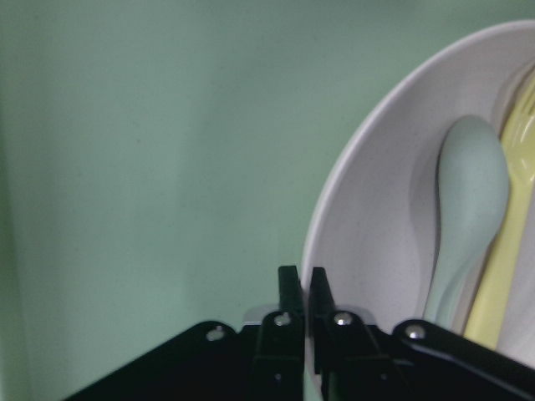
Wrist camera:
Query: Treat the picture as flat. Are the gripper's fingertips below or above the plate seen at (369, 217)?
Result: below
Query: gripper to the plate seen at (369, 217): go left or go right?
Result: right
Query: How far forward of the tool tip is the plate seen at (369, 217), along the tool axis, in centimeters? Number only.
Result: 0.8
